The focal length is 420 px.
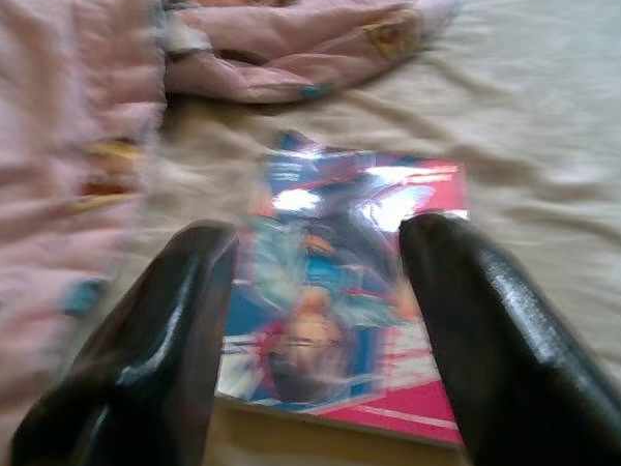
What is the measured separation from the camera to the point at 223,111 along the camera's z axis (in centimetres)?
37.6

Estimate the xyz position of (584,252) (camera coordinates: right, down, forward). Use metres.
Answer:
(0.196, 0.014, 0.294)

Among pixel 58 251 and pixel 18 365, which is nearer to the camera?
pixel 18 365

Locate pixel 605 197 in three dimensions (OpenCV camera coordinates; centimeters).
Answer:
(23.7, -2.9, 32.9)

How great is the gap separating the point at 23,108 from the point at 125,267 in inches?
6.58

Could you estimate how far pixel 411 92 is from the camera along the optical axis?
417 millimetres

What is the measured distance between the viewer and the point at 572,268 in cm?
28.5

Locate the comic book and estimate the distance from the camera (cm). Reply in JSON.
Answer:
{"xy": [345, 324], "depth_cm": 24.7}

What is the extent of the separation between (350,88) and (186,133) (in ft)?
0.559

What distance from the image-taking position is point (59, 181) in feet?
0.973

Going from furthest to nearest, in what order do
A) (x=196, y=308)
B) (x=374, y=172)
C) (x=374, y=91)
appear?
(x=374, y=91), (x=374, y=172), (x=196, y=308)

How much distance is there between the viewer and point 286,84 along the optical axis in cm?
38.5

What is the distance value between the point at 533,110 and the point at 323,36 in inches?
8.73

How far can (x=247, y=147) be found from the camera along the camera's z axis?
1.156 ft

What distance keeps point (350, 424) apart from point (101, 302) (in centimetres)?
16.1

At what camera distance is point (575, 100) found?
0.418m

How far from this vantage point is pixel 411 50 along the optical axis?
44.7cm

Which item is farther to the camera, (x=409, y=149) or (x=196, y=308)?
(x=409, y=149)
